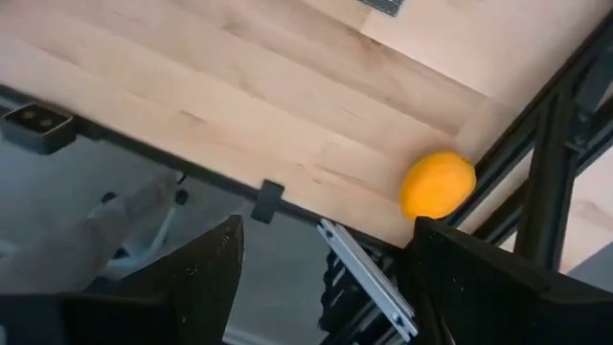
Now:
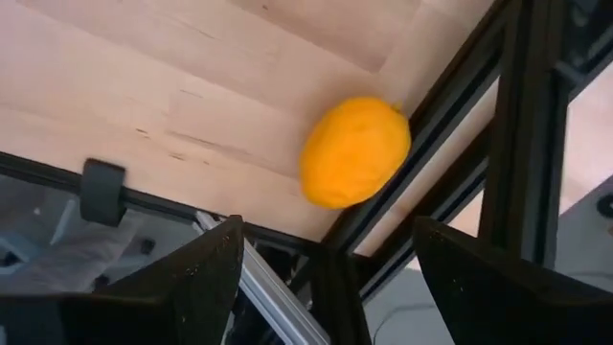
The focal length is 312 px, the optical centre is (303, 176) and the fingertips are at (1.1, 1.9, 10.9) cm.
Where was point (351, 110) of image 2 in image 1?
[437, 160]
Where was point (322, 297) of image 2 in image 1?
[405, 287]
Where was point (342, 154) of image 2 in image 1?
[431, 187]
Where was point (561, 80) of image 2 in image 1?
[571, 151]
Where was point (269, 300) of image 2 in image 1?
[372, 279]
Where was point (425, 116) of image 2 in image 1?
[485, 165]
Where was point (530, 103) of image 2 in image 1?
[549, 165]
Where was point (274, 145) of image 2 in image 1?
[382, 177]
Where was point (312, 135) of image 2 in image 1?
[410, 173]
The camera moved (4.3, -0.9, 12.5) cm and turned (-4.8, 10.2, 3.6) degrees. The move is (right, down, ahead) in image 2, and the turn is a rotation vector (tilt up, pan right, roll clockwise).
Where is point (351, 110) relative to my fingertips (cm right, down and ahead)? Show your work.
Same point in image 1: (437, 160)
Lens distortion: small, but the parallax is too slight for a reliable depth
Estimated depth ≈ 17.1 cm
Right of the camera = (x - centre x) · depth / focal length = (351 - 303) · 17.1 / 312 = 2.6 cm
Down from the camera = (y - centre y) · depth / focal length = (110 - 176) · 17.1 / 312 = -3.6 cm
Offset = (right, down, depth) - fingertips = (2.6, -3.6, 17.1) - (1.1, 1.9, 10.9) = (1.5, -5.5, 6.2) cm
Between the fingers? no
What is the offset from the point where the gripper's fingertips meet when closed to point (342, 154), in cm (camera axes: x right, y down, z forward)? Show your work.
Same point in image 1: (431, 187)
Lens distortion: small, but the parallax is too slight for a reliable depth
Estimated depth ≈ 17.2 cm
Right of the camera = (x - centre x) · depth / focal length = (342 - 303) · 17.2 / 312 = 2.1 cm
Down from the camera = (y - centre y) · depth / focal length = (154 - 176) · 17.2 / 312 = -1.2 cm
Offset = (right, down, depth) - fingertips = (2.1, -1.2, 17.2) - (1.1, 1.9, 10.9) = (1.0, -3.1, 6.3) cm
Between the fingers? no
